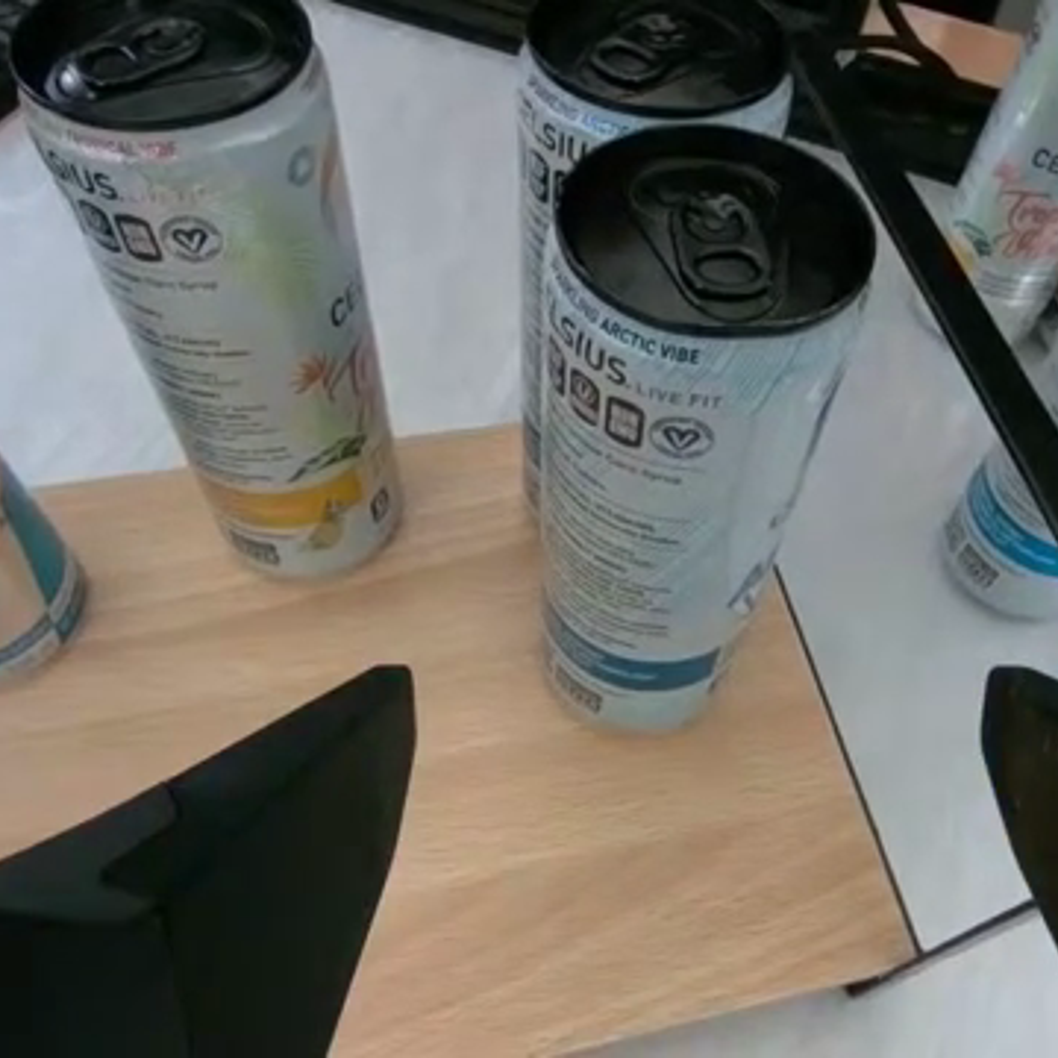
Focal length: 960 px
Before I do anything, I need to know how wide the black-topped silver can at (718,239) is. Reply in plain English.
I'd say 4.9 centimeters.

Find the distance between the black-topped silver can at (718,239) and the camera. Reply in plain English.
Around 15.8 centimeters.

